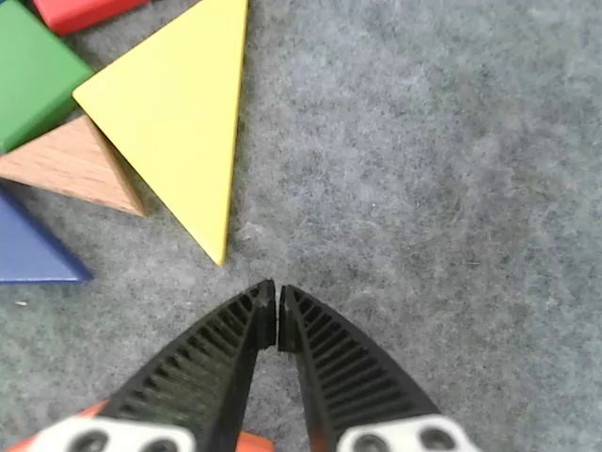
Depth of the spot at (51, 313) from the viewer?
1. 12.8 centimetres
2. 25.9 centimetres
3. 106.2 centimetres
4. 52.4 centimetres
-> 1. 12.8 centimetres
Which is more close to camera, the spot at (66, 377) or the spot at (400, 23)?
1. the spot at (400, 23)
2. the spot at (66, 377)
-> 2. the spot at (66, 377)
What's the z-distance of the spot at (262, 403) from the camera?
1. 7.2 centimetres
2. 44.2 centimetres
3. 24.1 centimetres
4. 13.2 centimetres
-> 4. 13.2 centimetres
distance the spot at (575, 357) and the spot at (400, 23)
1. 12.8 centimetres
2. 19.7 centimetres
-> 1. 12.8 centimetres
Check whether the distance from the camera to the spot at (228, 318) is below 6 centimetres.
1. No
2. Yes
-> 1. No
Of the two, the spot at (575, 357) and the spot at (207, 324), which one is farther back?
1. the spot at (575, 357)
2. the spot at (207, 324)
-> 1. the spot at (575, 357)
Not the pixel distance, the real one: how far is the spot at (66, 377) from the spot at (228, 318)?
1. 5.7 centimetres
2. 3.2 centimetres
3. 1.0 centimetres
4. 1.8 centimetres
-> 1. 5.7 centimetres
